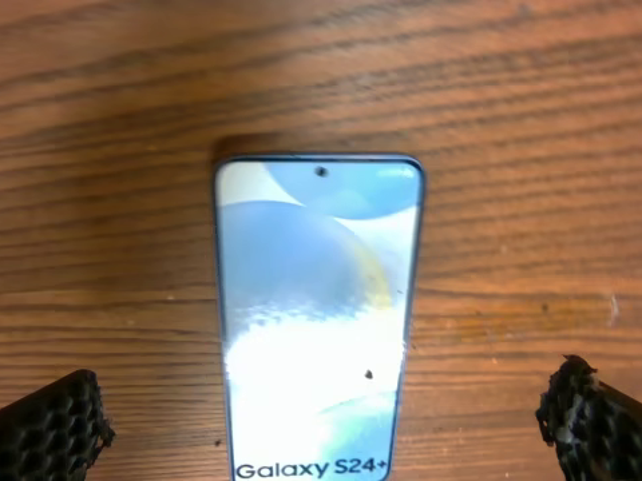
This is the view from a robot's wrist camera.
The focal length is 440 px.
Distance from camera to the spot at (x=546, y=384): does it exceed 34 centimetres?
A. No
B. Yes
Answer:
A.
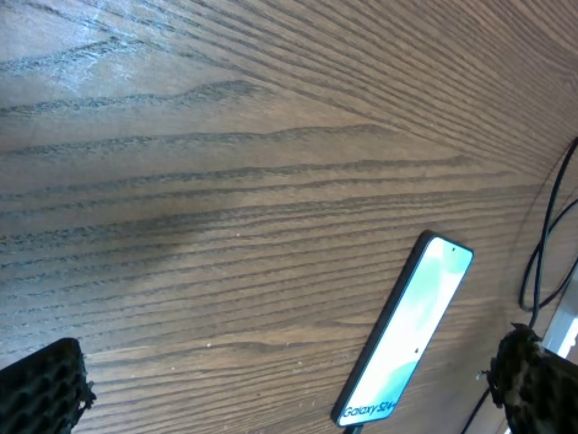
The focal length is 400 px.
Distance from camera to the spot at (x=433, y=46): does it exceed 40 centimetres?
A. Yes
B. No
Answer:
B.
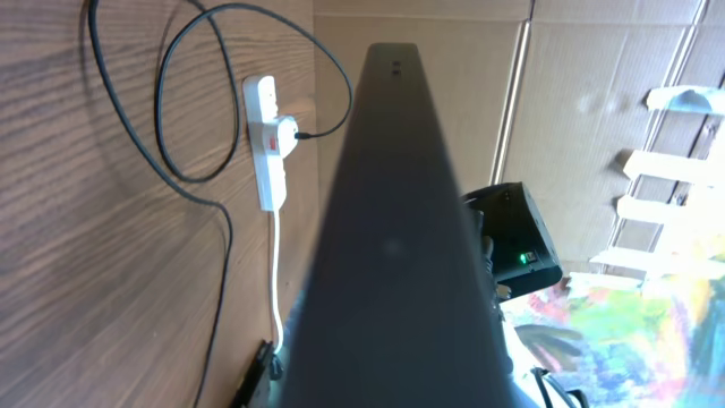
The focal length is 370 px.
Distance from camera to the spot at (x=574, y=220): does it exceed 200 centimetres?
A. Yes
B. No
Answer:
B.
